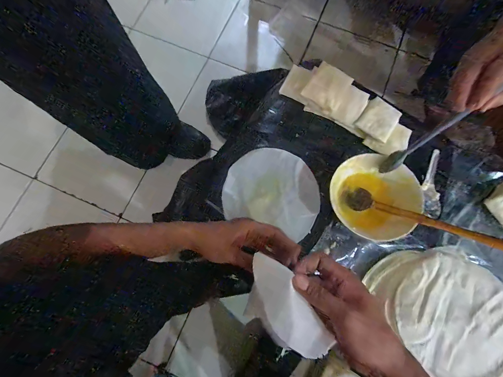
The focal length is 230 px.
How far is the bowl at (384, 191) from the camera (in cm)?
42.3
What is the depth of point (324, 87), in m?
0.44
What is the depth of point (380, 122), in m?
0.46
